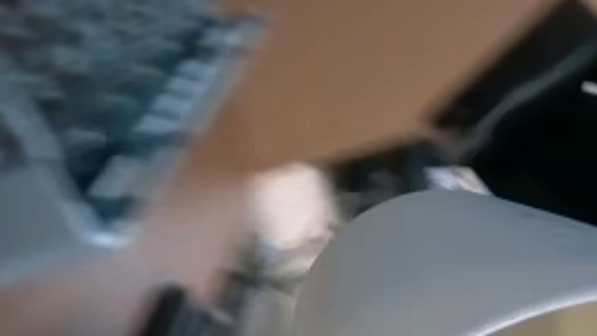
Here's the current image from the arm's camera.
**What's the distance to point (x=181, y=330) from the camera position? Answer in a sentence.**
Seen from the camera, point (x=181, y=330) lies at a depth of 0.648 m.

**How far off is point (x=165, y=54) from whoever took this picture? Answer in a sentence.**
Looking through the camera, point (x=165, y=54) is about 0.736 m away.

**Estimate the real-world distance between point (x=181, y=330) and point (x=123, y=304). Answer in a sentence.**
A string stretched from point (x=181, y=330) to point (x=123, y=304) would measure 0.064 m.

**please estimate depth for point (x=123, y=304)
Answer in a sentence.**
Point (x=123, y=304) lies at roughly 0.609 m from the camera.

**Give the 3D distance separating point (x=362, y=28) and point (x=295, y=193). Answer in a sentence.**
The distance of point (x=362, y=28) from point (x=295, y=193) is about 0.292 m.

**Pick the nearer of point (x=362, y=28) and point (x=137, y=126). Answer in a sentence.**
Measured from the camera, the closer of point (x=362, y=28) and point (x=137, y=126) is point (x=137, y=126).

